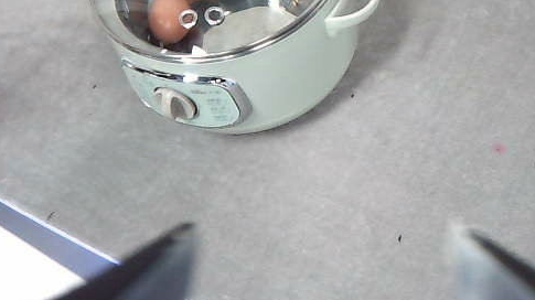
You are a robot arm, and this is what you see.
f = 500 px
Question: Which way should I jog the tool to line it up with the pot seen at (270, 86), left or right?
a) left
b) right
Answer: a

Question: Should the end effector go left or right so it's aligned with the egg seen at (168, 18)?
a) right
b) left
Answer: b

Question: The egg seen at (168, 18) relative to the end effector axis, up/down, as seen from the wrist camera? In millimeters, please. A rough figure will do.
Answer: up: 5 millimeters

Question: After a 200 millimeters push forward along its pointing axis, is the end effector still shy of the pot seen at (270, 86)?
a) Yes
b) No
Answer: a

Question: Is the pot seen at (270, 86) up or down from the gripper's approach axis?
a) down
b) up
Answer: a

